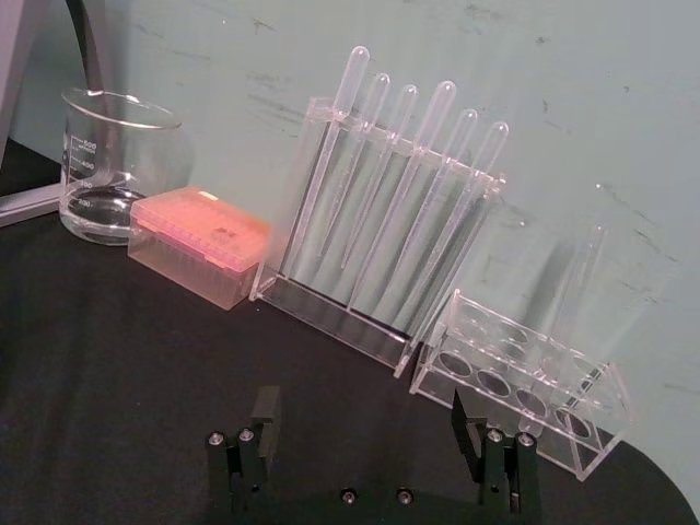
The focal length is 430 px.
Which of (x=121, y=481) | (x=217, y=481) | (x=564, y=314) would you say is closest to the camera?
(x=217, y=481)

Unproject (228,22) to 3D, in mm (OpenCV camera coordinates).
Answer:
(-108, -217, 386)

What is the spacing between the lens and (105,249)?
389mm

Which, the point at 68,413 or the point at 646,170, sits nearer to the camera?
the point at 68,413

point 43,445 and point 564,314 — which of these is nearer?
point 43,445

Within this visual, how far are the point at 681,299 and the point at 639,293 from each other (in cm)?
3.1

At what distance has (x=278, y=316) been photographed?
1.293 ft

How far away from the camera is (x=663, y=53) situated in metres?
0.302

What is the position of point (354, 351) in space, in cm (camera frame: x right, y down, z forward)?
(0.7, 8.0, 38.8)

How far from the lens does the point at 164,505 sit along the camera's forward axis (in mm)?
222

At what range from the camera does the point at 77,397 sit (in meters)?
0.256

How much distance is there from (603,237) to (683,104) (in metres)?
0.110

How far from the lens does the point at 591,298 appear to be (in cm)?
37.9

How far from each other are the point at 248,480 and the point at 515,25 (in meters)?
0.350

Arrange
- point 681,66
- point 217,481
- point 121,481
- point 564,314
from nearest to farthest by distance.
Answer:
point 217,481 < point 121,481 < point 681,66 < point 564,314

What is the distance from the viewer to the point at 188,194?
42.0cm

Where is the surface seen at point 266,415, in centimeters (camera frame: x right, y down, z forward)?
(-2.7, 5.2, 14.6)

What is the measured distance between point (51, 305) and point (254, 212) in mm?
200

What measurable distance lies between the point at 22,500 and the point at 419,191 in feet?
1.099

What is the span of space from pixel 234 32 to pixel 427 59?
177mm

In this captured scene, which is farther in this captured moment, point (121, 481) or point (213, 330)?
point (213, 330)

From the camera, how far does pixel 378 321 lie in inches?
17.45

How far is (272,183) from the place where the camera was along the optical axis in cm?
43.0
